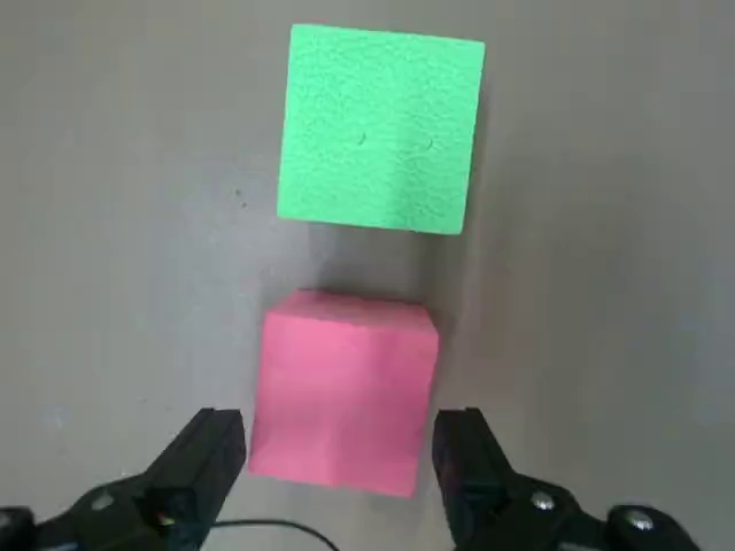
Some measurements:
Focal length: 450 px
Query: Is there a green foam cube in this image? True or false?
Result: True
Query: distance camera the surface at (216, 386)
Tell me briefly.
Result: Somewhere near 21.1 centimetres.
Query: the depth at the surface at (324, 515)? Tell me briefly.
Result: About 21.7 centimetres from the camera.
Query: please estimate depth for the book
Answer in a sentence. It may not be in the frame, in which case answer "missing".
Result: missing
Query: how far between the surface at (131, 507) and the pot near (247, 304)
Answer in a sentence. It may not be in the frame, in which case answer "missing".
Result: missing
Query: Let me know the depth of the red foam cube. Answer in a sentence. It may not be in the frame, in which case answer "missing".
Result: It's about 15.0 centimetres away.
